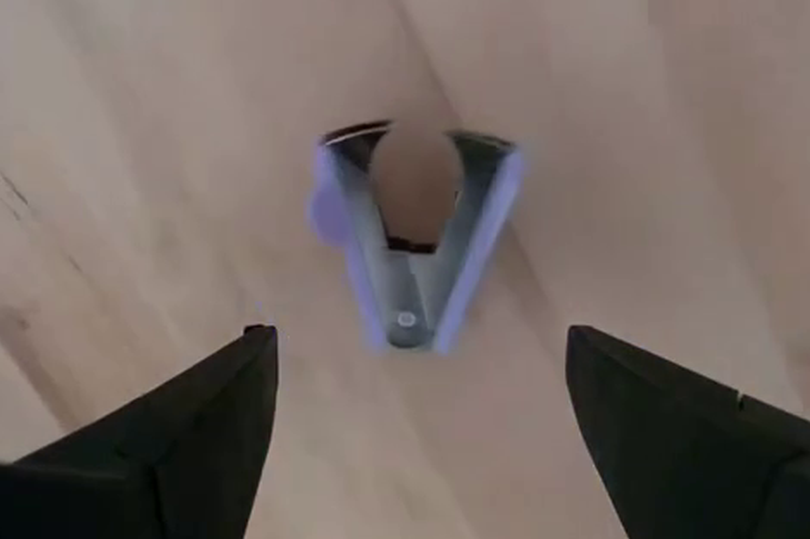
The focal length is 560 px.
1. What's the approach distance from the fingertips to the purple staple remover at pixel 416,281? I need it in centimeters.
Roughly 2.1cm ahead of the tips.
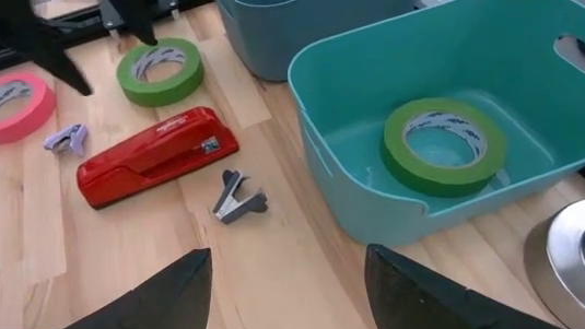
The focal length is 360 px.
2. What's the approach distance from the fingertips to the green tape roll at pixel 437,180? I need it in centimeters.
Roughly 23.4cm ahead of the tips.
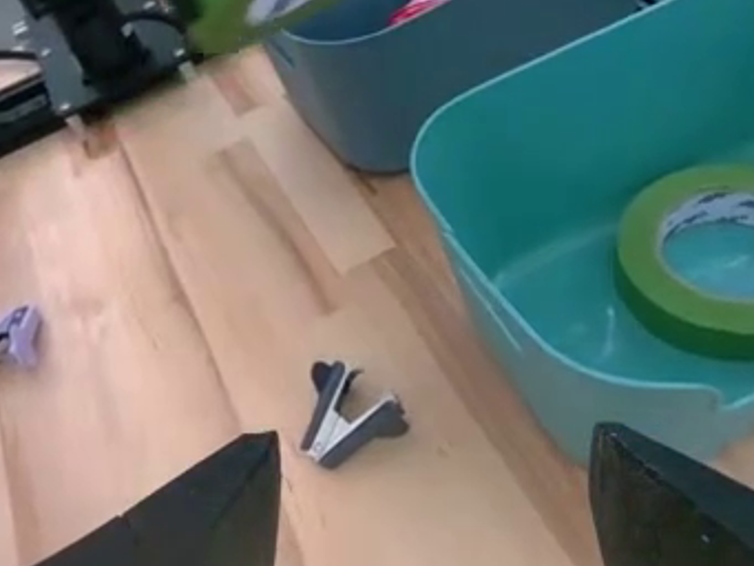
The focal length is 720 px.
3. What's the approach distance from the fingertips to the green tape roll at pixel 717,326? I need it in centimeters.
Roughly 23.4cm ahead of the tips.
